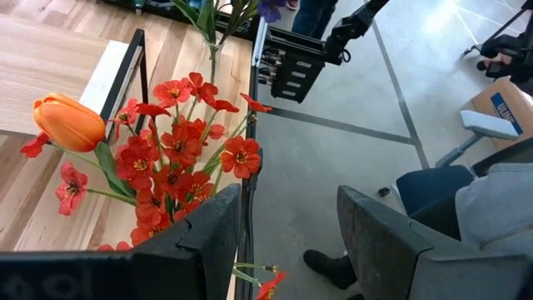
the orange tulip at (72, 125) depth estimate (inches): 7.0
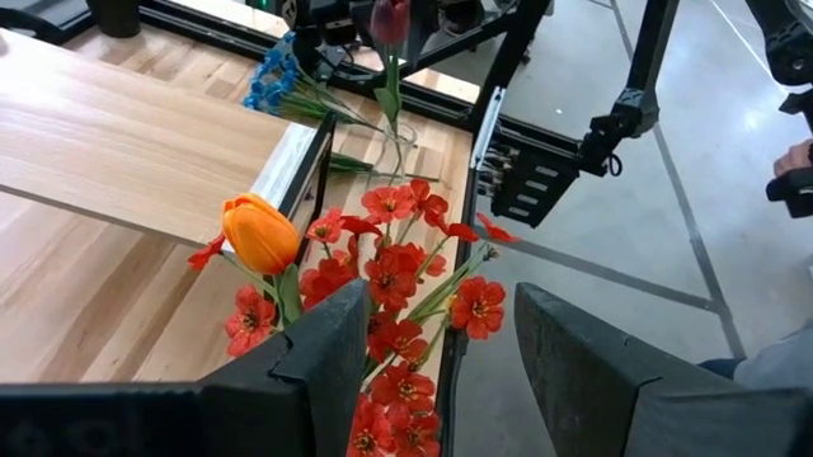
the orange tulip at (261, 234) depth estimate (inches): 8.0
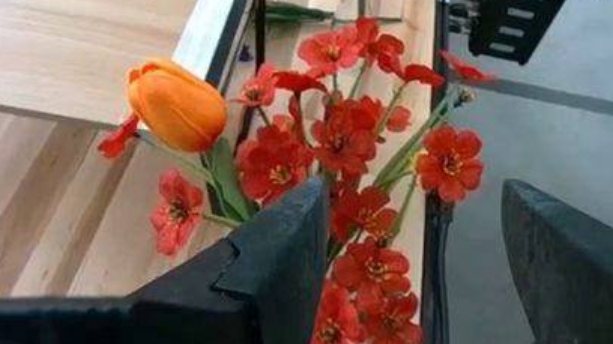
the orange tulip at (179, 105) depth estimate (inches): 7.8
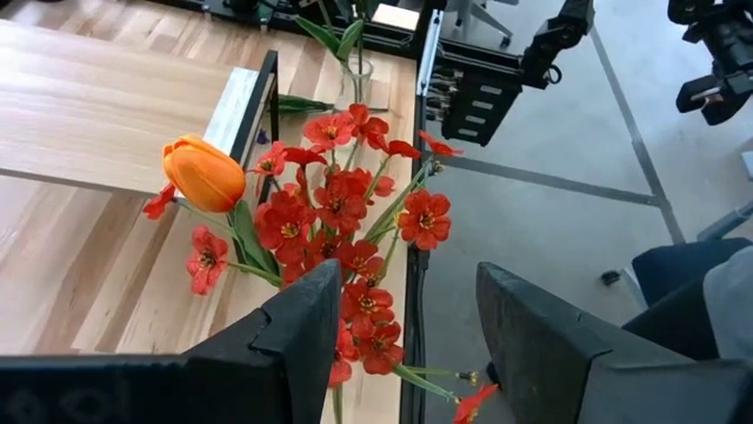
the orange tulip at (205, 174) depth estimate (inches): 7.6
